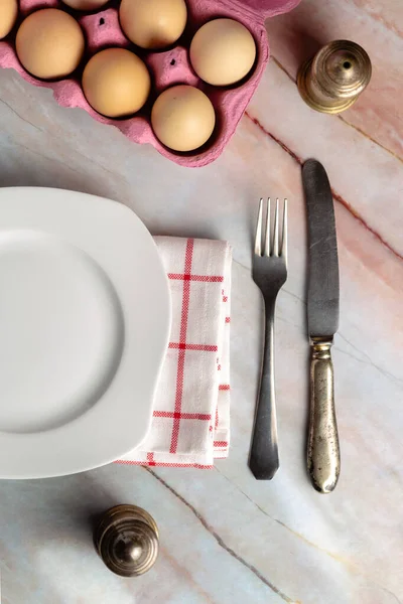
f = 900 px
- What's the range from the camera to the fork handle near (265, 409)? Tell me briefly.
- Maybe 26 inches.
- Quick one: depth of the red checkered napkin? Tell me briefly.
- Around 25 inches.
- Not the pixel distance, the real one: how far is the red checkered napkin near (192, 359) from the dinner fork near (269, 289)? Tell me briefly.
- roughly 3 inches
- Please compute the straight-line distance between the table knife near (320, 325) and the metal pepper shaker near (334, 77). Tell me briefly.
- roughly 7 inches
